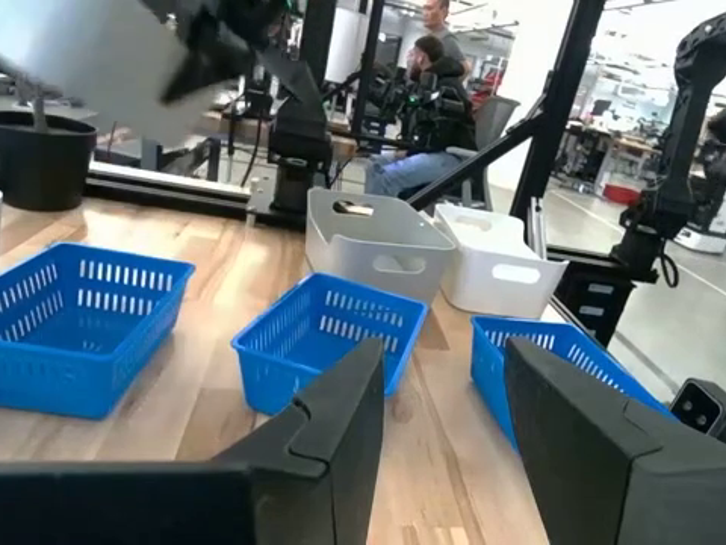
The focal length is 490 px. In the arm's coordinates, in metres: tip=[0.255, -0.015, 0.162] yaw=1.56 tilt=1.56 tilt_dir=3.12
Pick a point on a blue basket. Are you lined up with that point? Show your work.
Blue basket: at (17, 365)
Going straight down, the gripper lands: below the image
Error right in the image ≈ -0.211 m
Error up in the image ≈ 0.150 m
Image right, in the arm's axes = (cos(yaw), sin(yaw)) = (cos(1.56), sin(1.56)) = (0.011, 1.000)
Image up, in the arm's axes = (-sin(yaw), cos(yaw)) = (-1.000, 0.011)
Move = error right · image right + error up · image up = -0.211 · (0.011, 1.000) + 0.150 · (-1.000, 0.011) = (-0.152, -0.209) m
New position = tip + move = (0.255, -0.015) + (-0.152, -0.209) = (0.103, -0.224) m
Distance to move = √((-0.152)² + (-0.209)²) = 0.258 m
Lined up (within 0.02 m)? 0.258 ≥ 0.02, so no
